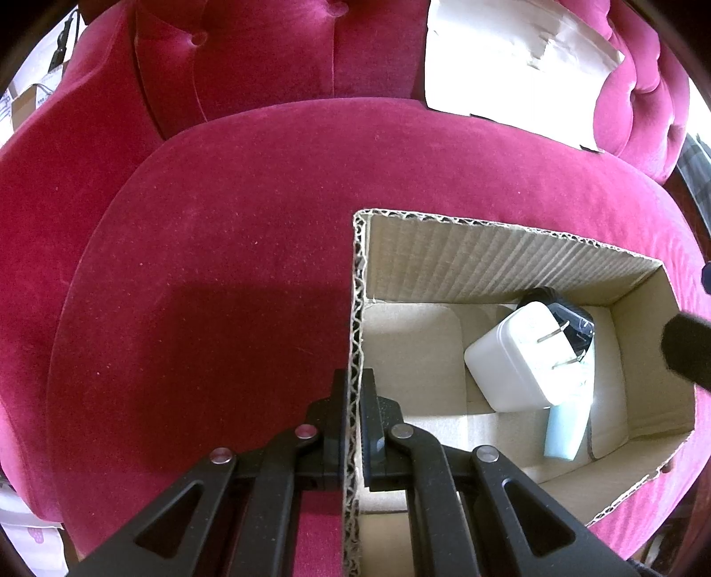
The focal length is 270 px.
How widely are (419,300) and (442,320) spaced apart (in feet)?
0.069

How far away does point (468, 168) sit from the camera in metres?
0.241

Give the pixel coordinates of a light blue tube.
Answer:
(565, 431)

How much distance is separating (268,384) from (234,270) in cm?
9.3

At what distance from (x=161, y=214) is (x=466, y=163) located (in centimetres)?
33.6

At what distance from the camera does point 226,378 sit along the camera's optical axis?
0.548 feet

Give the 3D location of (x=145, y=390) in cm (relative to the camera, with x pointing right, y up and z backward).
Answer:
(-17.0, -7.4, -16.1)

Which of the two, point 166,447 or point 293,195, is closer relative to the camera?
point 166,447

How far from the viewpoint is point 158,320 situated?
18.5 cm

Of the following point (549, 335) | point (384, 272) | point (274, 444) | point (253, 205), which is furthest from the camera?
point (253, 205)

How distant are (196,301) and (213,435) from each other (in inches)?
4.11

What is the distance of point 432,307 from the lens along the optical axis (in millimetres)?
185

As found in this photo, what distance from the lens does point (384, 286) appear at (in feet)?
0.565

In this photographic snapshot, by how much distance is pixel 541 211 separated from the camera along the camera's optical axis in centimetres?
22.0

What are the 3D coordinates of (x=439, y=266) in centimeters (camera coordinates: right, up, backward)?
(4.9, 1.9, -15.3)

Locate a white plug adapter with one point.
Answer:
[511, 360]

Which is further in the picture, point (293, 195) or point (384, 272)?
point (293, 195)

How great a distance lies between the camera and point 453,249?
0.462ft

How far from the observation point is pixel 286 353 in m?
0.174

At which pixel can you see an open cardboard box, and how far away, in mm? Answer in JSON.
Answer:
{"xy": [445, 262], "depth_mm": 151}
